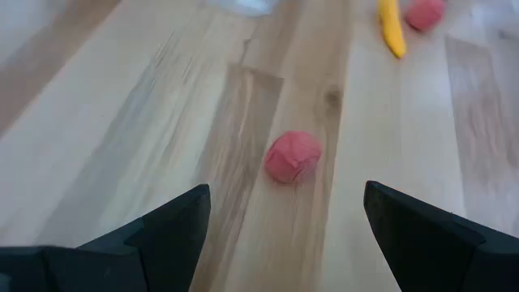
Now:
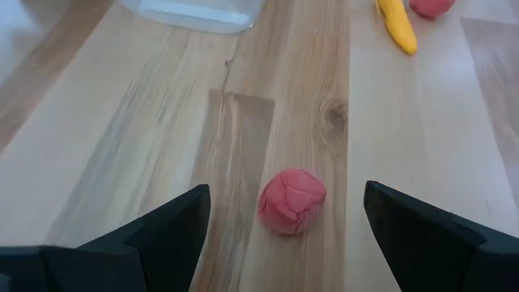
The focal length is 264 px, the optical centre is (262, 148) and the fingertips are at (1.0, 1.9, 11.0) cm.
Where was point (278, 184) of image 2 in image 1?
[286, 140]
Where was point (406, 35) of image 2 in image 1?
[398, 41]
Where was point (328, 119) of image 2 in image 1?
[326, 100]
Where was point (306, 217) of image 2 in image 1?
[305, 168]
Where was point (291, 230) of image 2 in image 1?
[290, 178]
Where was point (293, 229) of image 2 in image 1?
[292, 176]
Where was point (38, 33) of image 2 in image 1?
out of view
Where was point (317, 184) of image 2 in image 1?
[316, 143]
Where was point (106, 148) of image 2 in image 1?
[137, 101]
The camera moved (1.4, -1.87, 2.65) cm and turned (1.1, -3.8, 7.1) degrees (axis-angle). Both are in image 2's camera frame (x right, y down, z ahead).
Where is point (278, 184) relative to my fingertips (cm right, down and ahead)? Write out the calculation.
Match in image 1: (286, 140)
Lens distortion: small
Without the rotation = (286, 140) rotated by (-1.1, 3.8, -7.1) degrees = (303, 141)
Parallax in y = 141 - 184 = -43 px
Pixels from centre = 141 - 148 = -7 px
Depth = (focal length * move down - pixels from centre * move ahead) / parallax = (264 * (-1.87) - (-7) * 2.65) / (-43) = (-493.68 - (-18.55)) / (-43) = -475.13 / (-43) = 11.0 cm
Right of the camera = (x - centre x) * depth / focal length = (278 - 262) * 11.0 / 264 = 0.7 cm
Down from the camera = (y - centre y) * depth / focal length = (184 - 148) * 11.0 / 264 = 1.5 cm
From the fingertips = (right, down, depth) - fingertips = (0.7, 1.5, 11.0) - (1.0, 1.9, 11.0) = (-0.3, -0.4, 0.0) cm
Would closing now pinch that exact spot? yes
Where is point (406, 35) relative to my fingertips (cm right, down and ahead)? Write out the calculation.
Match in image 1: (398, 41)
Lens distortion: small
Without the rotation = (398, 41) rotated by (-1.1, 3.8, -7.1) degrees = (405, 26)
Parallax in y = 26 - 35 = -9 px, too small to triangulate
Estimated depth: about 18.2 cm
Right of the camera: about 10.1 cm
Down from the camera: about -7.9 cm
From the fingertips = (right, down, depth) - fingertips = (10.1, -7.9, 18.2) - (1.0, 1.9, 11.0) = (9.1, -9.8, 7.2) cm
Would closing now pinch that exact spot? no
